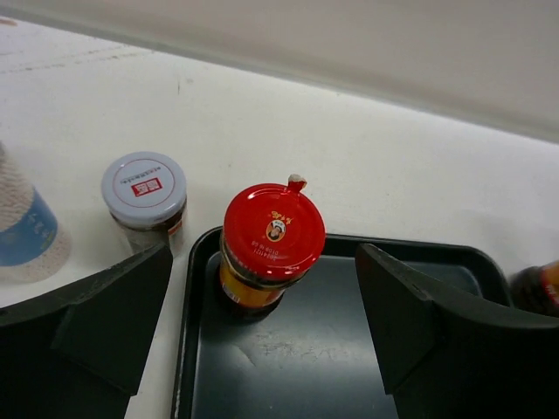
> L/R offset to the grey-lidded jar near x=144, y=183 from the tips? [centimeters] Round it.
9 centimetres left
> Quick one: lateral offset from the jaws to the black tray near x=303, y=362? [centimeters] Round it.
3 centimetres right
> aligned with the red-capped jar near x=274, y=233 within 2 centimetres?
no
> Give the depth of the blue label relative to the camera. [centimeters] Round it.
about 25 centimetres
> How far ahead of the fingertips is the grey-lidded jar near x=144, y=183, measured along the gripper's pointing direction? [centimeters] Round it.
about 10 centimetres
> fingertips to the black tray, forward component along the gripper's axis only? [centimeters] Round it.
about 1 centimetre
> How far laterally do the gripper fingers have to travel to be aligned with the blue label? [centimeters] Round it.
17 centimetres left
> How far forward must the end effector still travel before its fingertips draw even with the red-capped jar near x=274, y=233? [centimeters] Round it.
about 4 centimetres
